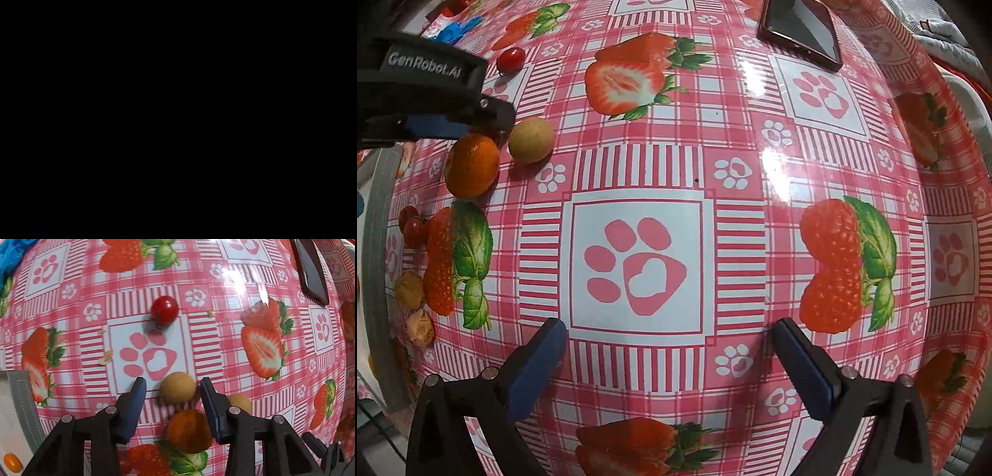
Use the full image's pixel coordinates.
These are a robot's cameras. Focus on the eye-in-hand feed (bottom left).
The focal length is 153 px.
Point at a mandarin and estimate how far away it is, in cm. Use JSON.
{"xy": [189, 431], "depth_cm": 9.7}
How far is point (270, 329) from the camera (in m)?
0.14
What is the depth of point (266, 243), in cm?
15.4
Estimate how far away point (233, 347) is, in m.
0.14
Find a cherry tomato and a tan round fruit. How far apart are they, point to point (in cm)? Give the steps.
Cherry tomato: pixel (164, 310), depth: about 11.5 cm
Tan round fruit: pixel (178, 388), depth: about 10.7 cm
Gap across the image: about 5.8 cm
Depth gap = 11.5 - 10.7 = 0.8 cm
Total distance = sqrt(gap across the image^2 + depth gap^2) = sqrt(5.8^2 + 0.8^2) = 5.9 cm
